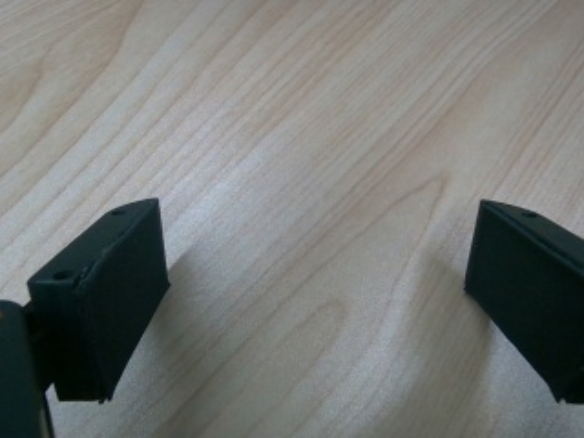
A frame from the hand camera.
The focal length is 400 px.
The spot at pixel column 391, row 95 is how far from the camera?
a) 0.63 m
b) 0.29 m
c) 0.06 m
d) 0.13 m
d
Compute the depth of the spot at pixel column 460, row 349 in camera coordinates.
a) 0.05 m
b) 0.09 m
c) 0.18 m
b
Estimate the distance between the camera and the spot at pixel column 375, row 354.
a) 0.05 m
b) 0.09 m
b
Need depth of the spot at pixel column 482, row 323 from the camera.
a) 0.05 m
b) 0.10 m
b
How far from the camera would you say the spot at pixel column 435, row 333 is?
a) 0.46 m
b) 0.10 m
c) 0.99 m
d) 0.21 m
b
